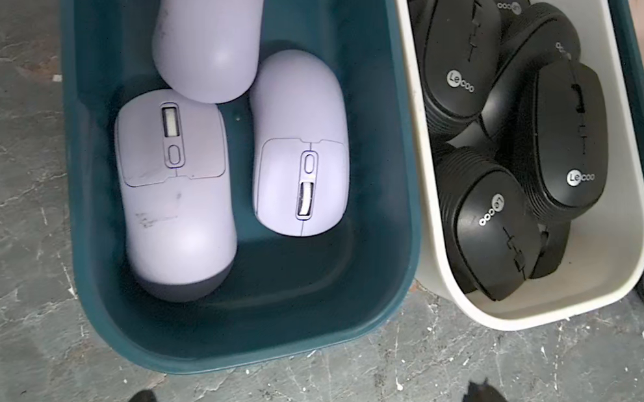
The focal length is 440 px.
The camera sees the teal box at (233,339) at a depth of 0.220 m.
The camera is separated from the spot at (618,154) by 0.296 m.
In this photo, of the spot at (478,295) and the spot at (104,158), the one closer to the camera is the spot at (104,158).
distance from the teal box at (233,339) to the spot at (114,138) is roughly 0.122 m
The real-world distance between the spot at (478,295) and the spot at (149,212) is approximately 0.210 m.
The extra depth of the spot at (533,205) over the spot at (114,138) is 0.039 m.
